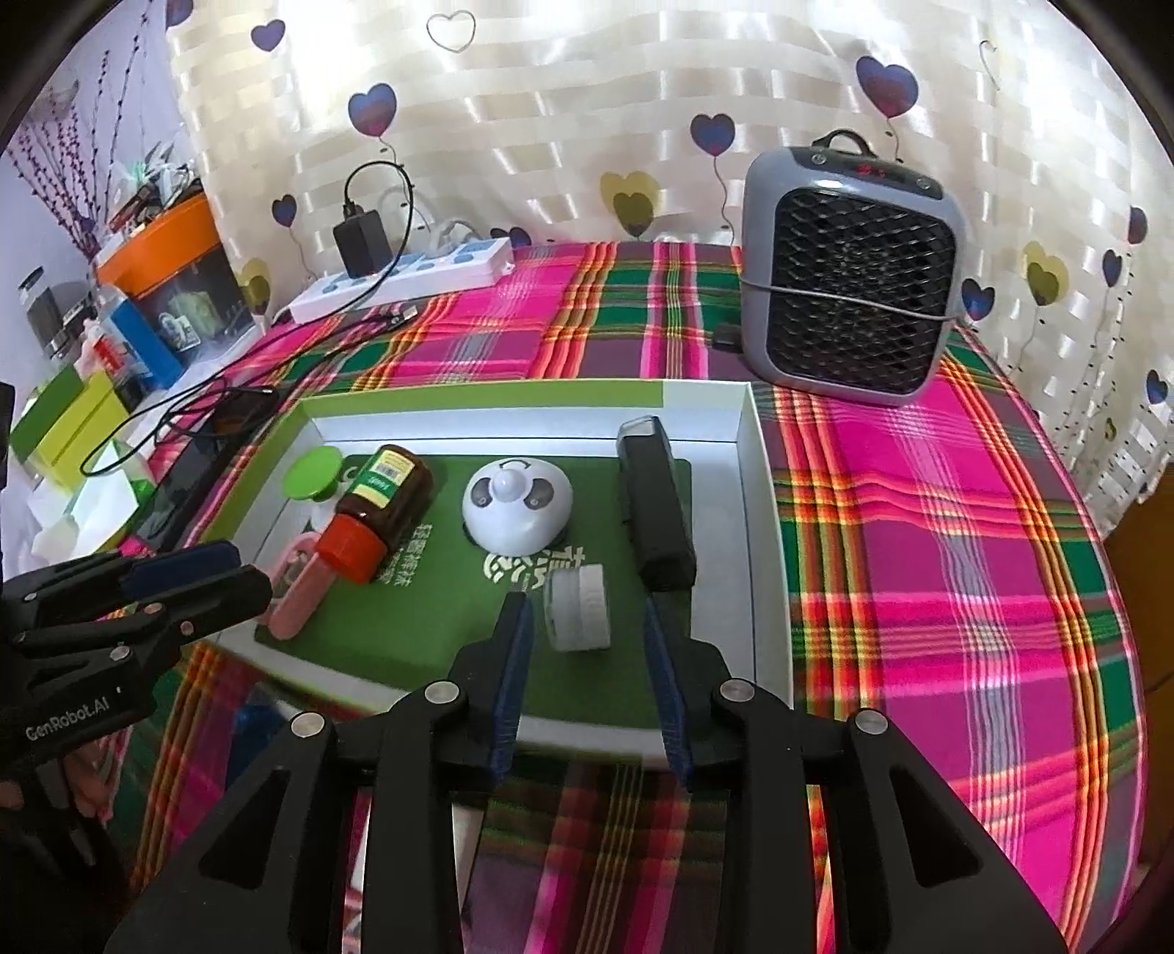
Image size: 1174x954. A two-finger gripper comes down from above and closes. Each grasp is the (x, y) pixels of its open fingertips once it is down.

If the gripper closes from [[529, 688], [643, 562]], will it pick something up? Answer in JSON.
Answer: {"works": false, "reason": "blocked"}

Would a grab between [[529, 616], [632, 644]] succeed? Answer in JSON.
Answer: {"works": true}

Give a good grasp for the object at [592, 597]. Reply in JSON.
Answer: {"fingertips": [[564, 562], [604, 693]]}

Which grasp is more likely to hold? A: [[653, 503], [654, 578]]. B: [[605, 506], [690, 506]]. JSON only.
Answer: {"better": "B", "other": "too_narrow"}

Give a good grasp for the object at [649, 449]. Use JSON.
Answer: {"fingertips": [[598, 522], [702, 509]]}

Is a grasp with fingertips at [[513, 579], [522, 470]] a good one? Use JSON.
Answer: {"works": true}

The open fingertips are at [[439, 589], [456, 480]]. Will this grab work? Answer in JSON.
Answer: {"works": false, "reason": "slips"}

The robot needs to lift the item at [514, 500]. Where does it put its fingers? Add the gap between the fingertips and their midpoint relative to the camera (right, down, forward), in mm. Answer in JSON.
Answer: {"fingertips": [[453, 510], [594, 513]], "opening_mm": 61, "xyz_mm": [-26, 8, 185]}

